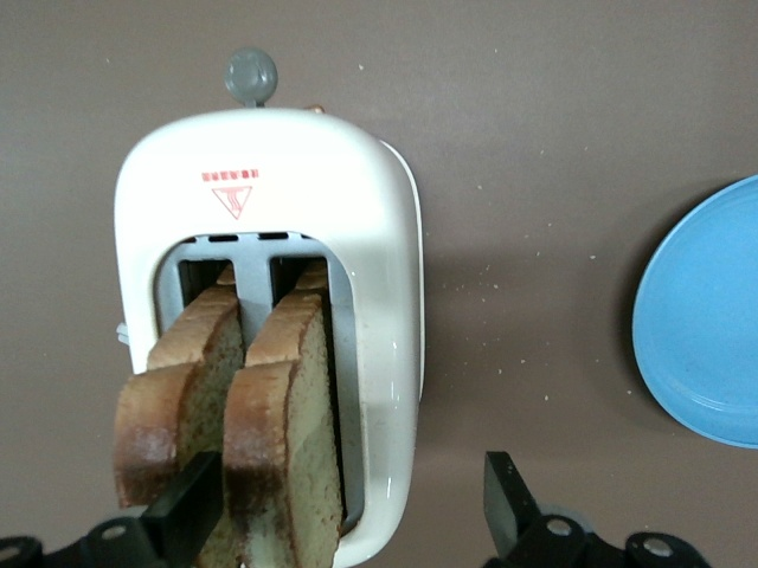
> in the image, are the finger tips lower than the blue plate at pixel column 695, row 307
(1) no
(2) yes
2
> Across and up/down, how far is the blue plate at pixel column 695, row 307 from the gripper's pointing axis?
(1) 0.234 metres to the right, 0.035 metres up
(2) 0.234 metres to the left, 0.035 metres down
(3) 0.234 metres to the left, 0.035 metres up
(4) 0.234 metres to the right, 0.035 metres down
1
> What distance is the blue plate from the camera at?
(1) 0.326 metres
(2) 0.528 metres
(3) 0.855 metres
1
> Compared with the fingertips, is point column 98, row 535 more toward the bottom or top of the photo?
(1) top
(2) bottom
2
